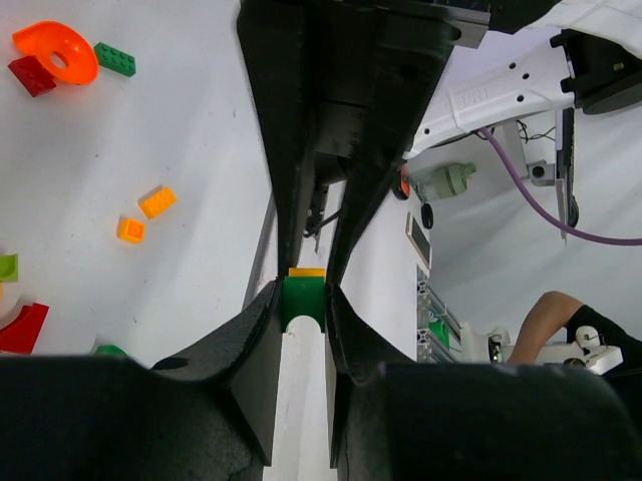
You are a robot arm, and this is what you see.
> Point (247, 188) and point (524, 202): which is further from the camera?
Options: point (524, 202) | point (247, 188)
point (524, 202)
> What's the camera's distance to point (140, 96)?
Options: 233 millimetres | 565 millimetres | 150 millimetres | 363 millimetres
363 millimetres
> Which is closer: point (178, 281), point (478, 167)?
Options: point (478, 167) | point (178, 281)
point (178, 281)
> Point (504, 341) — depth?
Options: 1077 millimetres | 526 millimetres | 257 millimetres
1077 millimetres
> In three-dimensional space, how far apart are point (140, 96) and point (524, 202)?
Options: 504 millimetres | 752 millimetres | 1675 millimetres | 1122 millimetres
1122 millimetres
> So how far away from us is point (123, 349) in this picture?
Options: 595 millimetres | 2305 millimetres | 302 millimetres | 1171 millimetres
302 millimetres
